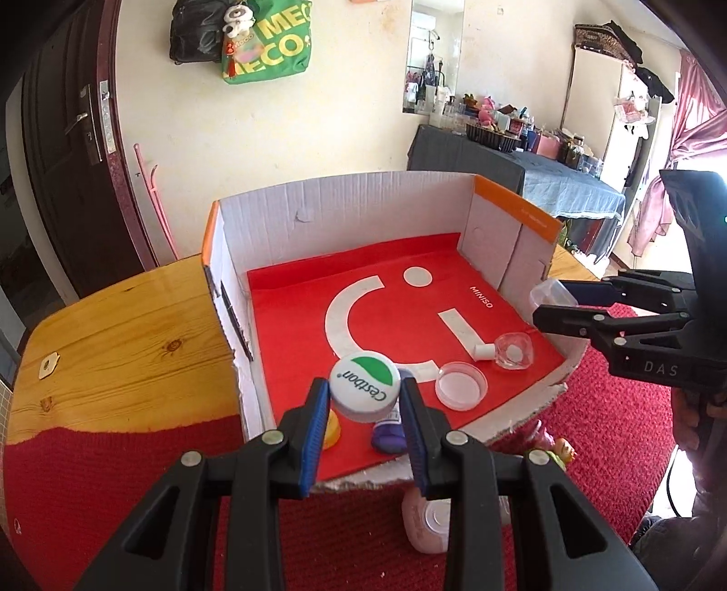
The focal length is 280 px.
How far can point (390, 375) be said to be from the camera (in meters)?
0.117

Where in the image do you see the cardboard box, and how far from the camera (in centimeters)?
(345,207), 25.9 centimeters

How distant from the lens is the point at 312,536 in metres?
0.132

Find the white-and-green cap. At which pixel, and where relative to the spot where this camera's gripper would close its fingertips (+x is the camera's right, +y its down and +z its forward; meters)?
(364, 387), offset (0.000, -0.005, -0.017)

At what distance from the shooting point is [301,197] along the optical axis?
234 millimetres

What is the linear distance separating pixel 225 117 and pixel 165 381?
1.085 metres

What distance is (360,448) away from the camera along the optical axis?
0.555 ft

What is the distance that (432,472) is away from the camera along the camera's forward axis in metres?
0.067

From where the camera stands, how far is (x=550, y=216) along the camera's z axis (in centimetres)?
19.9

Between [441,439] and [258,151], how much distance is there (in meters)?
1.227

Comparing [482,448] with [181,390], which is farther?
[181,390]

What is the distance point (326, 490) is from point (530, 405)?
5.38 inches

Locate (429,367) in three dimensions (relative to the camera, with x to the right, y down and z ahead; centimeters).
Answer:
(5.4, 4.2, 22.2)

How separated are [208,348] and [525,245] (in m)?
0.326

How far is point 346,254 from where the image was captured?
0.288 meters

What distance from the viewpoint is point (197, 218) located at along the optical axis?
1.030m

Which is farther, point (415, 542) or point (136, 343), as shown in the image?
point (136, 343)

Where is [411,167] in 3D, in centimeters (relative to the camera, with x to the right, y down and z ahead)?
(23.6, -74.2, 124.5)

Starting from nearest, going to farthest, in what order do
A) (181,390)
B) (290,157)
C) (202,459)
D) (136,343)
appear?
(202,459) → (181,390) → (136,343) → (290,157)

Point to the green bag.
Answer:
(268, 43)
